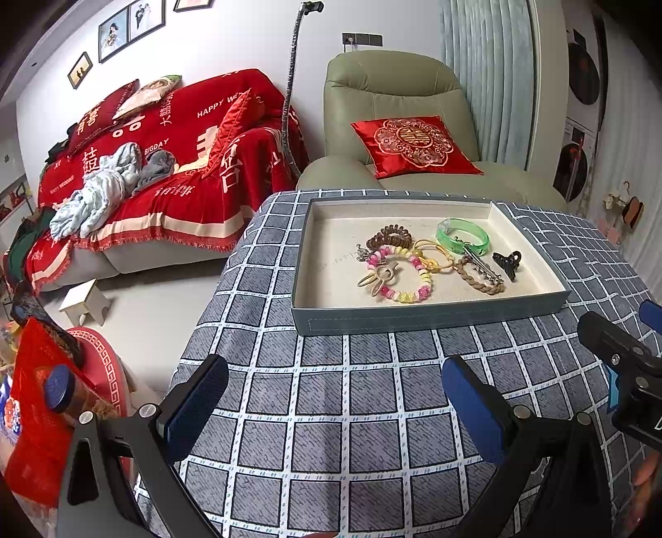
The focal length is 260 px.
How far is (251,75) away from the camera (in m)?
1.030

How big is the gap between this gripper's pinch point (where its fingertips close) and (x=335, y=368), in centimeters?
6.9

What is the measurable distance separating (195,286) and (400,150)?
3.508 feet

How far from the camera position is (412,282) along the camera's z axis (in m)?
0.253

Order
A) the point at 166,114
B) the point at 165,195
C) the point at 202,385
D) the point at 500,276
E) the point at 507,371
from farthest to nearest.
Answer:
the point at 166,114, the point at 165,195, the point at 500,276, the point at 507,371, the point at 202,385

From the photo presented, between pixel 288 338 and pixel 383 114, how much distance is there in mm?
1137

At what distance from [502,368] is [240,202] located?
853mm

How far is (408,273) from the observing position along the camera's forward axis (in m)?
0.264

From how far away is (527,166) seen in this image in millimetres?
906

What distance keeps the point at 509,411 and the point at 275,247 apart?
29.8 centimetres

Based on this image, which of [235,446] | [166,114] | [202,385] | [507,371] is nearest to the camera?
[202,385]

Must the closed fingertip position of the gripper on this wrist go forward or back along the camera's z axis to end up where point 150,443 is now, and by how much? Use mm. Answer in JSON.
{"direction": "back", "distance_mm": 83}

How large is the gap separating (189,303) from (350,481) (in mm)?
1121

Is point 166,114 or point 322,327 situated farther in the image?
point 166,114

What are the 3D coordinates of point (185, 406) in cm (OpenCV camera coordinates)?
(-5.0, 4.2, 6.8)

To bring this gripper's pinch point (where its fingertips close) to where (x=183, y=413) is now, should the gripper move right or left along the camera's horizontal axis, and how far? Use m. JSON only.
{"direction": "left", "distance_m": 0.049}

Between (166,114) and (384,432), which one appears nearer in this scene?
(384,432)

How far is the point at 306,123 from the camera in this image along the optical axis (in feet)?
4.420

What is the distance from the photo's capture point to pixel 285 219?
0.372 metres

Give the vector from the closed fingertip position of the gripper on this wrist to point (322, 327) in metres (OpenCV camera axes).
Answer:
(-0.009, 0.002, 0.077)

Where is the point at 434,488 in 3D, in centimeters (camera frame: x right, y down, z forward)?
(6.4, 13.1, 11.5)

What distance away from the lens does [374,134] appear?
876 millimetres

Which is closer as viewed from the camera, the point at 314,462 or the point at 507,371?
the point at 314,462

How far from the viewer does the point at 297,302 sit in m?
0.209

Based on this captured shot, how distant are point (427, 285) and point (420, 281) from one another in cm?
1.4

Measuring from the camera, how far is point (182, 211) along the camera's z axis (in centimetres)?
81.5

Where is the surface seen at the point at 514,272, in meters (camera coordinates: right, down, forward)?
(0.224, -0.014, 0.259)
